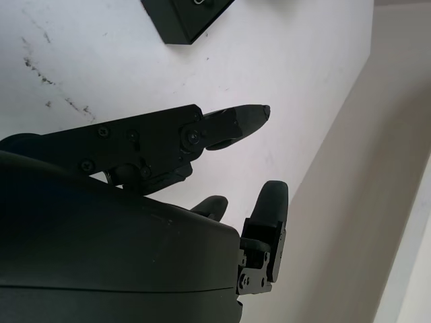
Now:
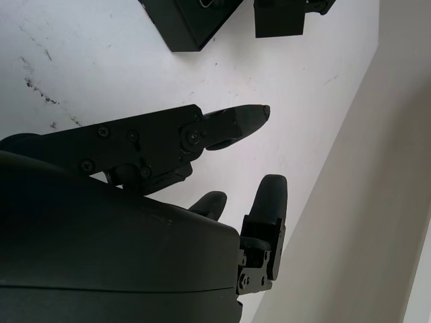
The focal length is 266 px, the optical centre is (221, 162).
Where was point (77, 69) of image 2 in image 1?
[73, 53]
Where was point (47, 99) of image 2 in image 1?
[44, 79]
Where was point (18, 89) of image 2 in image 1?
[17, 68]
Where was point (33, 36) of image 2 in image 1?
[34, 19]
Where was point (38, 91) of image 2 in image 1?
[35, 70]
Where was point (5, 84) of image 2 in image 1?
[5, 62]
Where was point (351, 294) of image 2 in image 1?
[331, 292]
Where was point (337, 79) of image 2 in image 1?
[328, 82]
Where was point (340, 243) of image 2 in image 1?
[323, 242]
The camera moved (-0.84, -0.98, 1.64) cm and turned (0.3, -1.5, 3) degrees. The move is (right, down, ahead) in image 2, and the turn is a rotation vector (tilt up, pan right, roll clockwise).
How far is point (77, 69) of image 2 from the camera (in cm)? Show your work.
Match in image 1: (73, 53)
Lens distortion: small
Corrected for the turn = (73, 53) rotated by (-0.3, 1.5, -3) degrees = (77, 64)
Parallax in y = 64 - 69 = -5 px, too small to triangulate
Depth: about 19.3 cm
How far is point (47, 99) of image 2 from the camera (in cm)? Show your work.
Match in image 1: (44, 79)
Lens distortion: small
Corrected for the turn = (44, 79) rotated by (-0.3, 1.5, -3) degrees = (50, 91)
Parallax in y = 91 - 99 = -8 px, too small to triangulate
Depth: about 18.3 cm
